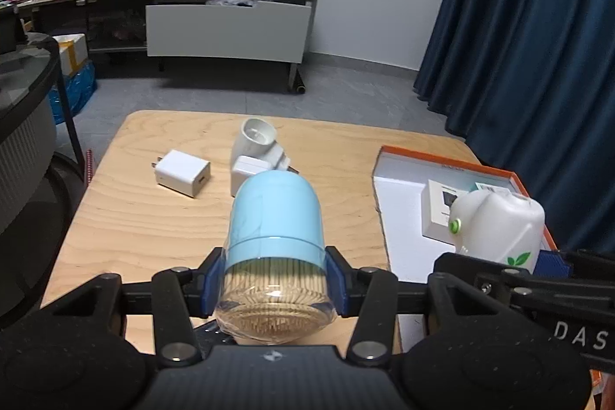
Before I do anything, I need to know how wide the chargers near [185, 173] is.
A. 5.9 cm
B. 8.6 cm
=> A.
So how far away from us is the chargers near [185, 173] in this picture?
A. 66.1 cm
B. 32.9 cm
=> B.
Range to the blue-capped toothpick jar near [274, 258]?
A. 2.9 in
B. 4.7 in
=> B.
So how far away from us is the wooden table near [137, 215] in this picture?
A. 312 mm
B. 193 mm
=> A.
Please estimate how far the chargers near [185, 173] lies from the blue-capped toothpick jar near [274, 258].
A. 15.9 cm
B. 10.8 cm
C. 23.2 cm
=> C.
